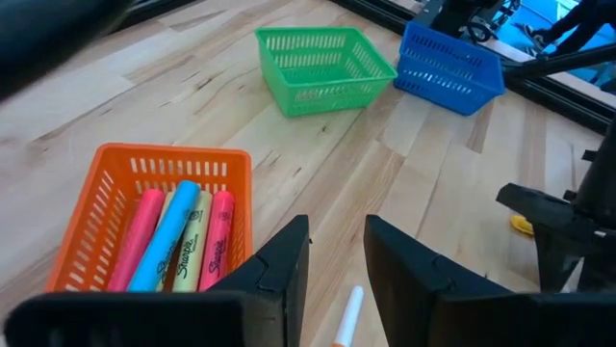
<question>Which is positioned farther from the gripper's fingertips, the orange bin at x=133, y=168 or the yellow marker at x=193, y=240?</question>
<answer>the orange bin</answer>
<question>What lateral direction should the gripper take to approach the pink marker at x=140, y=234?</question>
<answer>left</answer>
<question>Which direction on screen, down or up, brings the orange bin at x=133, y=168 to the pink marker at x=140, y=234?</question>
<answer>down</answer>
